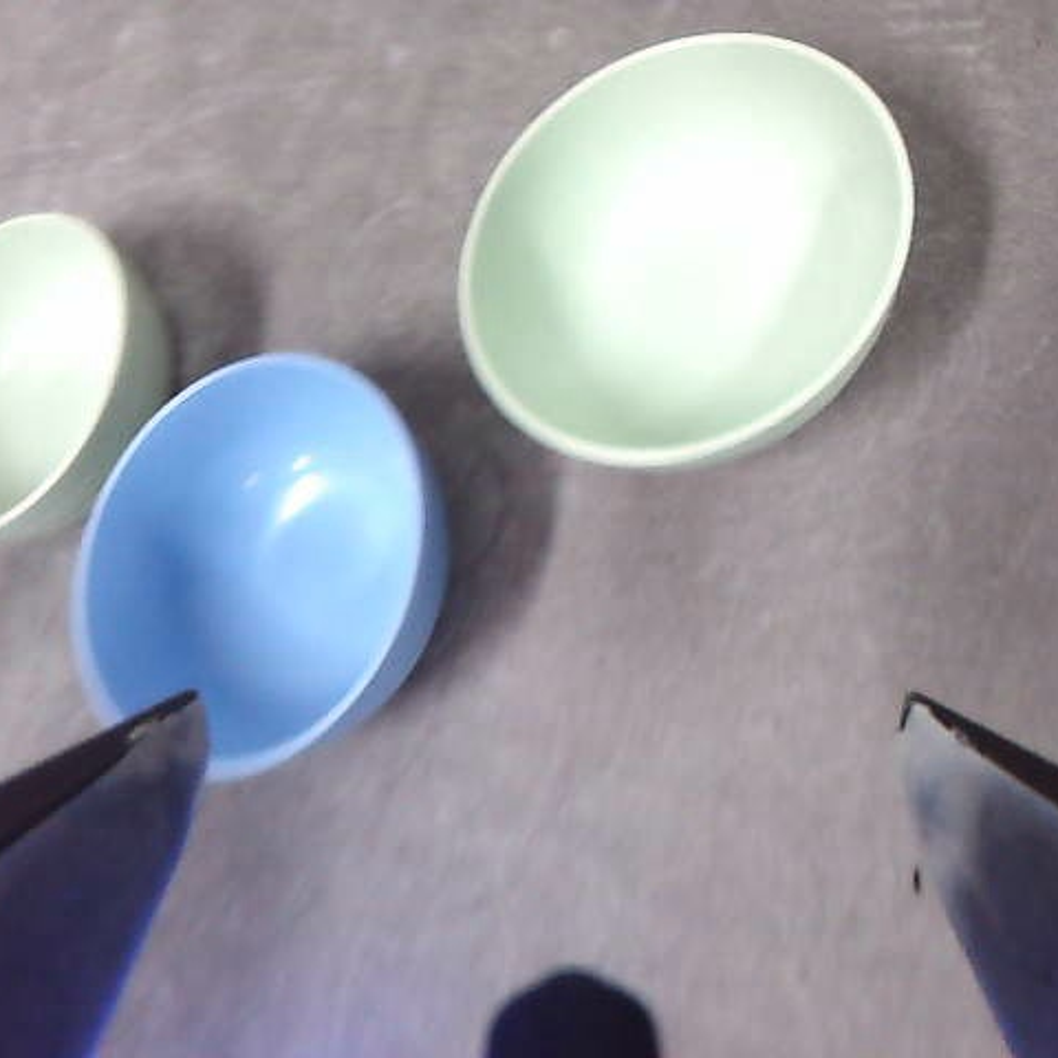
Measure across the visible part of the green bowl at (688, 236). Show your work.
Real span: about 13.7 cm
Opposite edges: (463, 250), (907, 250)
Apparent span = 907 - 463 = 444 px
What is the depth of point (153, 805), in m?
0.112
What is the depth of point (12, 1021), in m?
0.090
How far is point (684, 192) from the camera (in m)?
0.339
